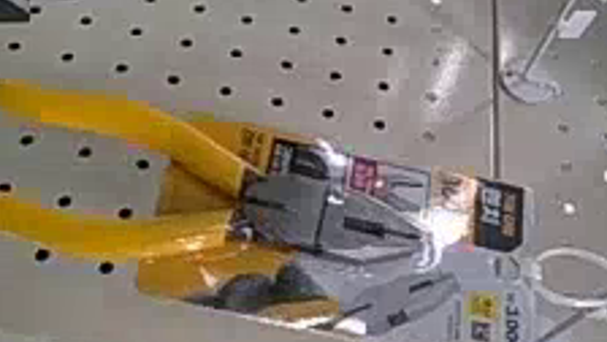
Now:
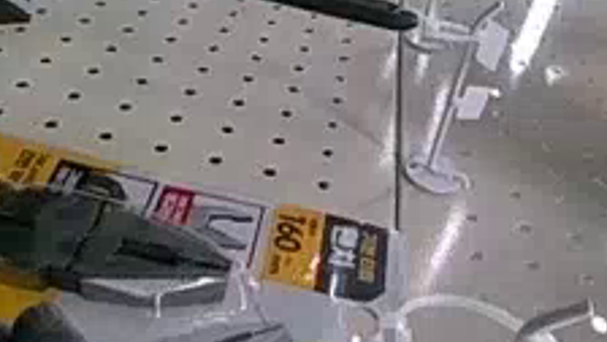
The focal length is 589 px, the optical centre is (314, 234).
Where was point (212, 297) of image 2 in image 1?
[405, 256]
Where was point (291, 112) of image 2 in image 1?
[397, 18]
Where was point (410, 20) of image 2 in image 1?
out of view
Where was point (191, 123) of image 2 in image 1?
[309, 36]
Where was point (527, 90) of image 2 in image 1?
out of view
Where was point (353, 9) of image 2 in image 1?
out of view
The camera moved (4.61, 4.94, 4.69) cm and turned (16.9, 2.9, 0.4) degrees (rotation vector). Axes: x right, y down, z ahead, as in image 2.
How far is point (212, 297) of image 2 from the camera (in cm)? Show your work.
Same point in image 1: (405, 256)
Lens distortion: small
Without the rotation = (405, 256) rotated by (-16.9, -2.9, -0.4) degrees = (380, 436)
Disparity in x = 380 - 212 = 168 px
Pixels from centre = 380 - 314 = 66 px
Depth = (focal length * move right - pixels from centre * move ahead) / disparity = (589 * 4.61 - 66 * 4.69) / 168 = (2715.29 - 309.54) / 168 = 2405.75 / 168 = 14.3 cm
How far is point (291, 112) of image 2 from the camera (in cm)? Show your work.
Same point in image 1: (397, 18)
Lens distortion: small
Without the rotation = (397, 18) rotated by (-16.9, -2.9, -0.4) degrees = (362, 201)
Disparity in y = 201 - 112 = 89 px
Pixels from centre = 201 - 234 = -33 px
Depth = (focal length * move down - pixels from centre * move ahead) / disparity = (589 * 4.94 - (-33) * 4.69) / 89 = (2909.66 - (-154.77)) / 89 = 3064.43 / 89 = 34.4 cm
